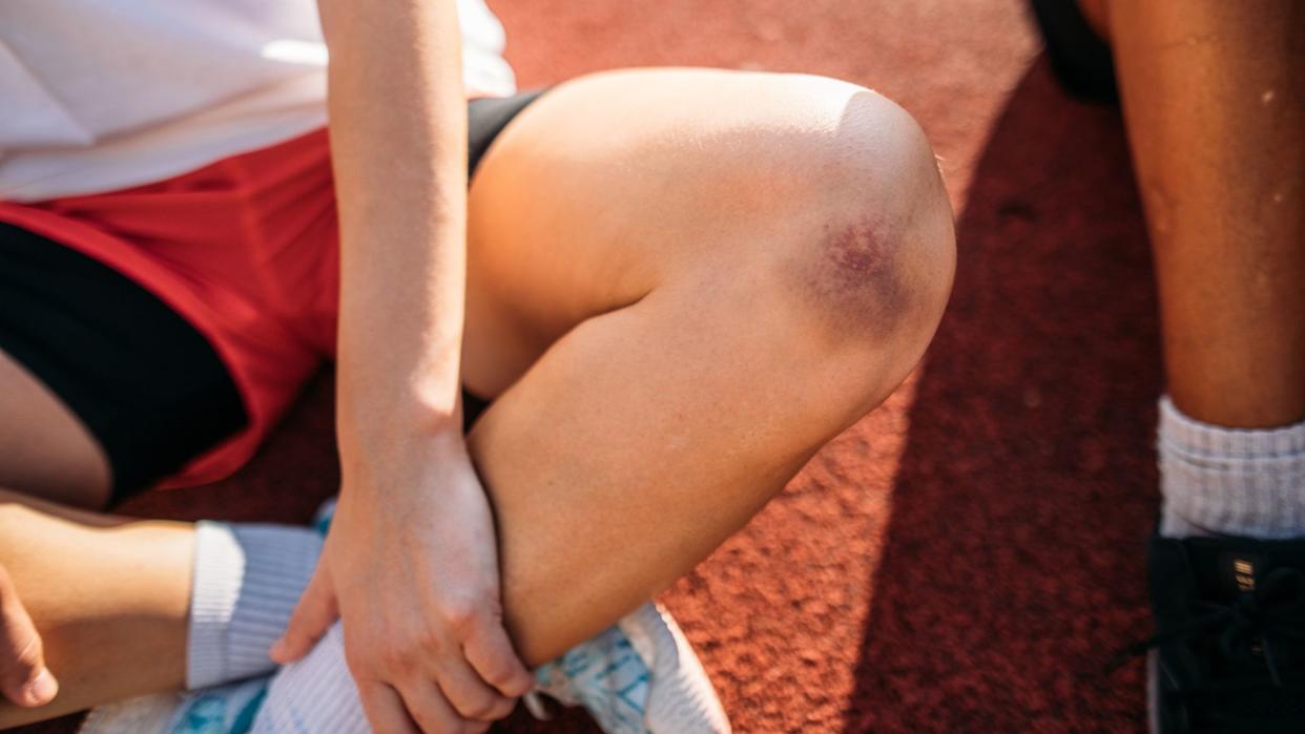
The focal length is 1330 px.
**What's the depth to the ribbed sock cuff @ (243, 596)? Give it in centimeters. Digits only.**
63.1

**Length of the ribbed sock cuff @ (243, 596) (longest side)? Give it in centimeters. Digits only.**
8.5

